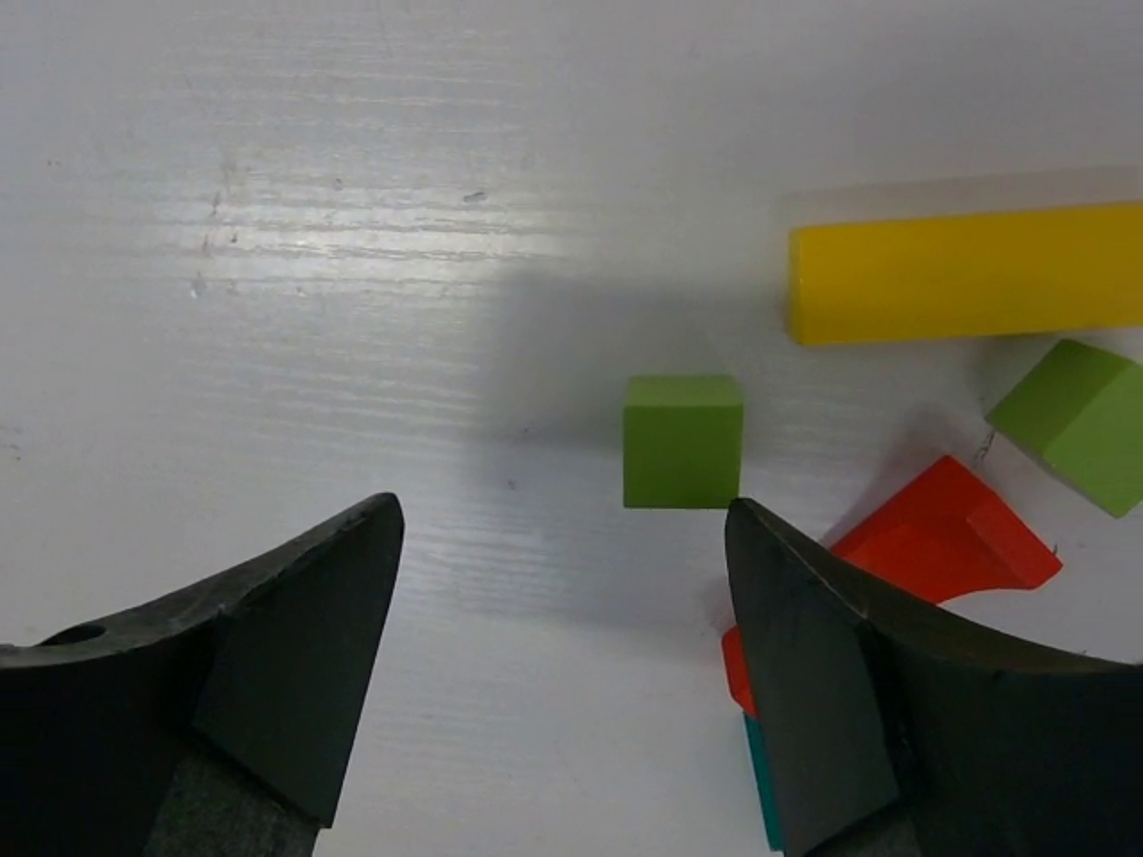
Turn the picture a quarter turn counterclockwise: would the green cube @ <681, 418> be above or below the yellow bar?
Answer:
Below.
If the yellow bar slid sideways at a constant speed, which way, left or right, would get it out of the photo sooner?
Answer:
Right.
A horizontal line sweeps down the photo from the top edge. Which of the yellow bar or the green cube @ <681, 418> does it touch first?
Answer:
The yellow bar.
If the photo were a map with north at the top, would the yellow bar be south of the green cube @ <681, 418>?
Answer:
No.
